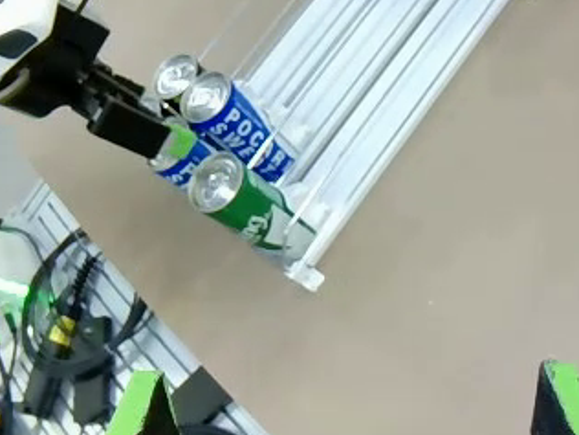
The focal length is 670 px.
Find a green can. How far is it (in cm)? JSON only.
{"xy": [228, 191], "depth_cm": 51.0}
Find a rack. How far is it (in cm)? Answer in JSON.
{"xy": [341, 70], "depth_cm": 69.3}
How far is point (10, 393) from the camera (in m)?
0.863
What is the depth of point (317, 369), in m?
0.572
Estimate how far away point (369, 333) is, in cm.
56.9
